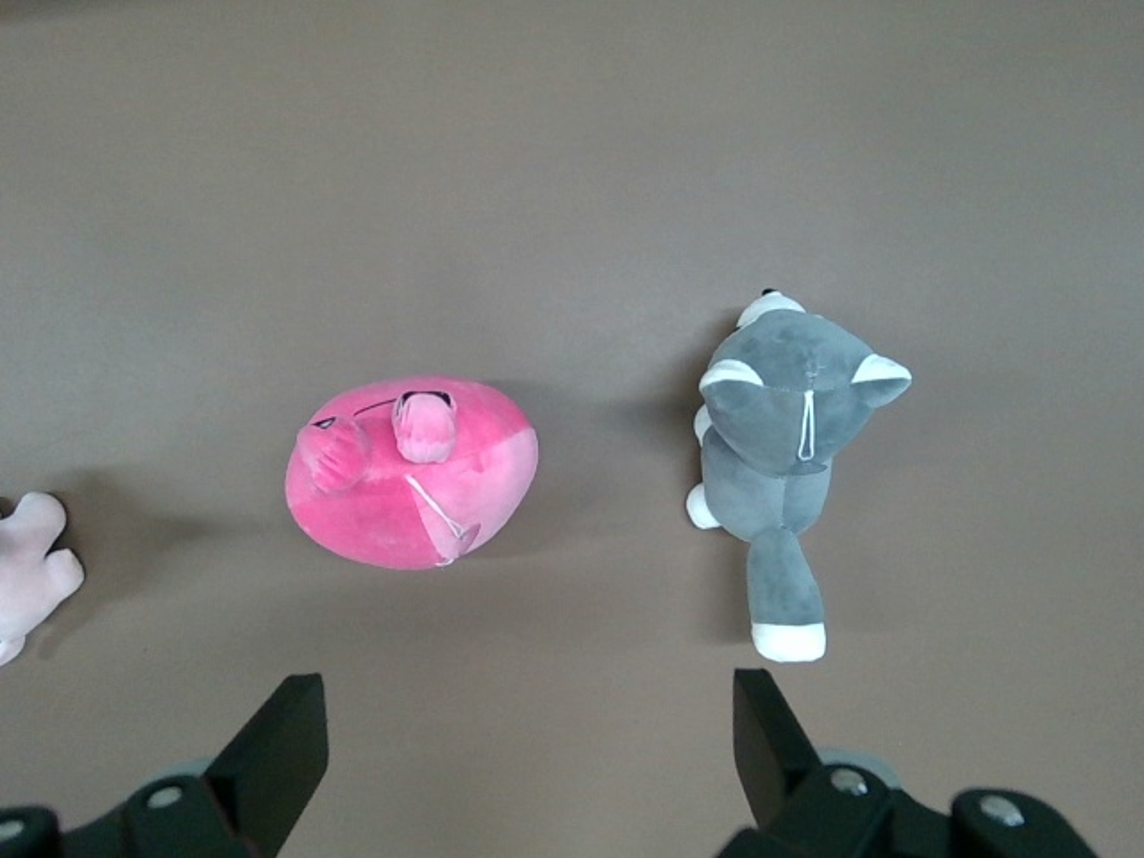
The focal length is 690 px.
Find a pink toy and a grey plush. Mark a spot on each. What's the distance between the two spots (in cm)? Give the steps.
Pink toy: pixel (415, 474), depth ≈ 45.7 cm
Grey plush: pixel (782, 456), depth ≈ 47.6 cm
Gap across the image ≈ 24.8 cm
Depth gap = 47.6 - 45.7 = 1.9 cm
Straight-line distance = √(gap across the image² + depth gap²) = √(24.8² + 1.9²) = 24.9 cm
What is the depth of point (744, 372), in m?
0.453
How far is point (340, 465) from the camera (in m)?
0.420
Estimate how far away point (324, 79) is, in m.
0.592
